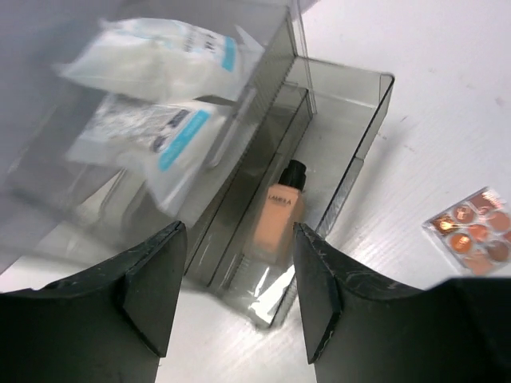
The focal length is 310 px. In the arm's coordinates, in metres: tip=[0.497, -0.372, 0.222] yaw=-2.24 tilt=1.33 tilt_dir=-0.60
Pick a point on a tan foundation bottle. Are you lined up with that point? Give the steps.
Tan foundation bottle: pixel (268, 243)
Going straight down, the gripper lands at: (298, 290)
Error right in the picture ≈ -0.011 m
Error up in the picture ≈ 0.026 m
Picture right, in the arm's axes = (cos(yaw), sin(yaw)) = (cos(-2.24), sin(-2.24)) = (-0.620, -0.784)
Picture up, in the arm's axes = (-sin(yaw), cos(yaw)) = (0.784, -0.620)
Move = error right × picture right + error up × picture up = -0.011 × (-0.620, -0.784) + 0.026 × (0.784, -0.620) = (0.027, -0.007) m
Goal = tip + move = (0.497, -0.372) + (0.027, -0.007) = (0.524, -0.379) m
Length of the move = √(0.027² + (-0.007)²) = 0.028 m
Lined up (within 0.02 m)? 0.028 ≥ 0.02, so no
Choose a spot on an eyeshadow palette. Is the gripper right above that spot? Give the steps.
Eyeshadow palette: pixel (473, 229)
Going straight down, the gripper lands at: (298, 290)
Error right in the picture ≈ 0.171 m
Error up in the picture ≈ 0.048 m
Picture right, in the arm's axes = (cos(yaw), sin(yaw)) = (cos(-2.24), sin(-2.24)) = (-0.620, -0.784)
Picture up, in the arm's axes = (-sin(yaw), cos(yaw)) = (0.784, -0.620)
Move = error right × picture right + error up × picture up = 0.171 × (-0.620, -0.784) + 0.048 × (0.784, -0.620) = (-0.068, -0.164) m
Goal = tip + move = (0.497, -0.372) + (-0.068, -0.164) = (0.429, -0.536) m
Length of the move = √((-0.068)² + (-0.164)²) = 0.178 m
Lined up (within 0.02 m)? 0.178 ≥ 0.02, so no
